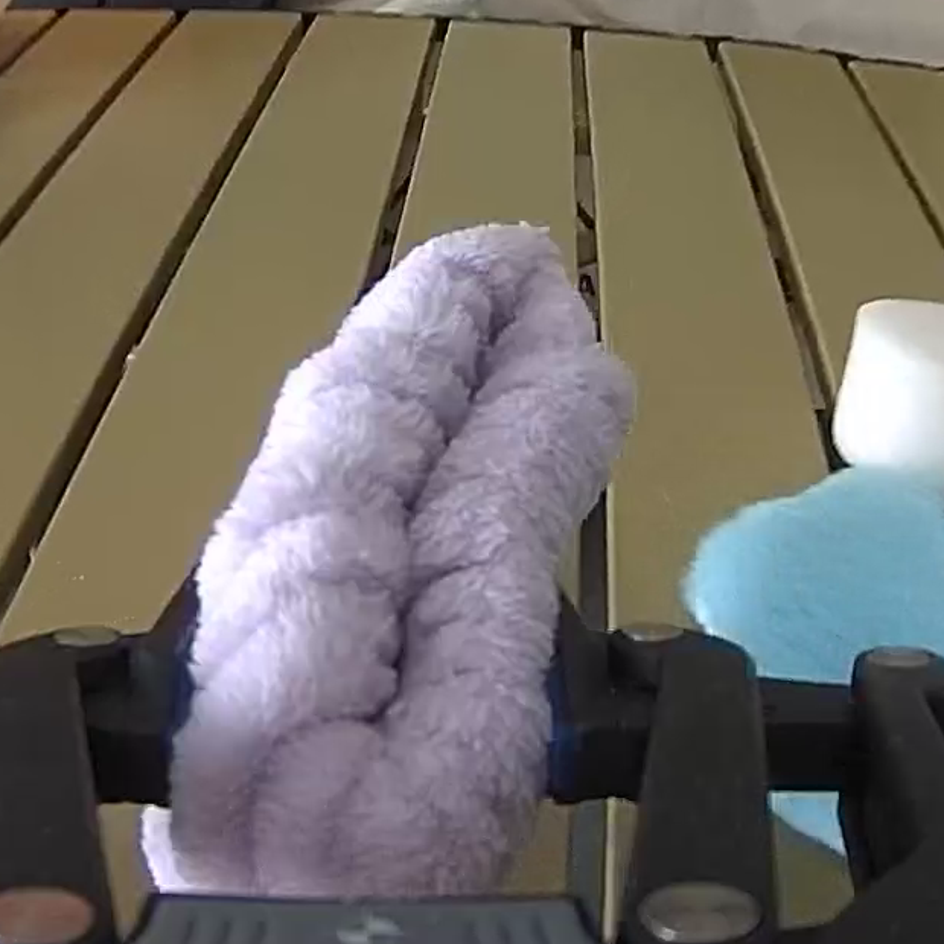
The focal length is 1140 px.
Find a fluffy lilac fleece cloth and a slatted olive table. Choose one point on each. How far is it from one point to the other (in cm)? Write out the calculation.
Fluffy lilac fleece cloth: at (411, 539), depth ≈ 11.7 cm
Slatted olive table: at (76, 235), depth ≈ 34.3 cm
Gap across the image ≈ 10.6 cm
Depth gap = 34.3 - 11.7 = 22.6 cm
Straight-line distance = √(gap across the image² + depth gap²) = √(10.6² + 22.6²) = 25.0 cm
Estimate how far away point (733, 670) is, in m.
0.090
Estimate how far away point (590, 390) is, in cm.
14.0
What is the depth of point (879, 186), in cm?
37.1
